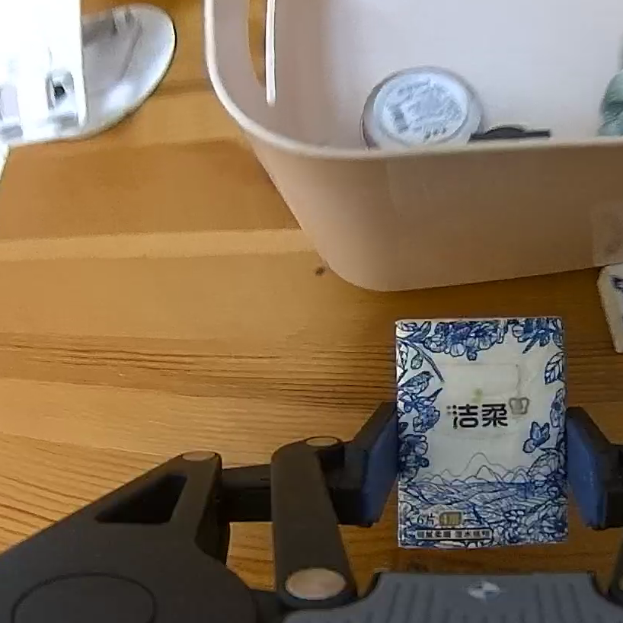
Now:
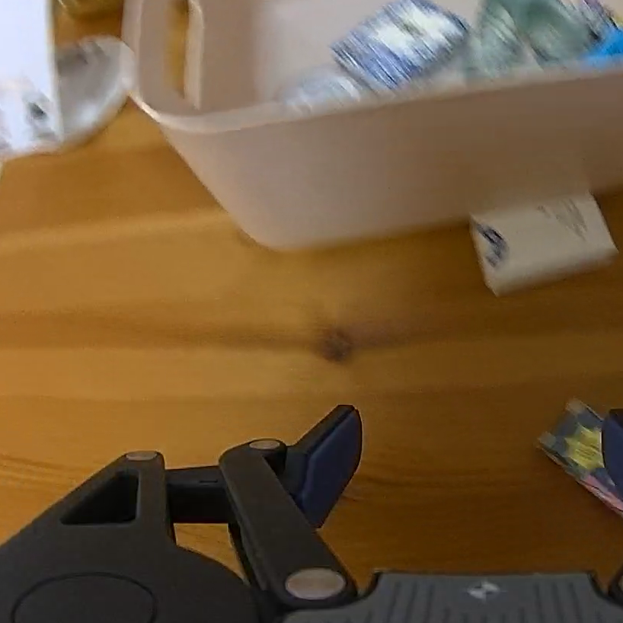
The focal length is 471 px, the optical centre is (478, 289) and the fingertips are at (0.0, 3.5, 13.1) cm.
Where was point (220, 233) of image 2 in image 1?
[289, 260]
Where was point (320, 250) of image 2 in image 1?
[419, 292]
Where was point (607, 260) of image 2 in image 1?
out of view
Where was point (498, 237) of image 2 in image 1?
out of view
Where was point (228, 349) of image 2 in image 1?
[293, 405]
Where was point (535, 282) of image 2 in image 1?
out of view
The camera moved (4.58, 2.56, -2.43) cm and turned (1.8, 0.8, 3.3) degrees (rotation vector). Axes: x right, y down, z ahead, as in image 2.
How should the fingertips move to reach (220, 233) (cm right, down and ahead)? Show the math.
In image 1: (289, 260)
Lens distortion: too large to triangulate
Depth ≈ 20.3 cm
Right of the camera ≈ -12.5 cm
Down from the camera ≈ -2.7 cm
Offset = (right, down, depth) - fingertips = (-12.5, -2.7, 20.3) - (0.0, 3.5, 13.1) = (-12.5, -6.2, 7.2) cm
Between the fingers? no
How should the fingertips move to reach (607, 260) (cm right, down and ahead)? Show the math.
In image 1: out of view, so can't triangulate
Depth ≈ 19.6 cm
Right of the camera ≈ 5.5 cm
Down from the camera ≈ -1.3 cm
Offset = (right, down, depth) - fingertips = (5.5, -1.3, 19.6) - (0.0, 3.5, 13.1) = (5.5, -4.8, 6.5) cm
Between the fingers? no
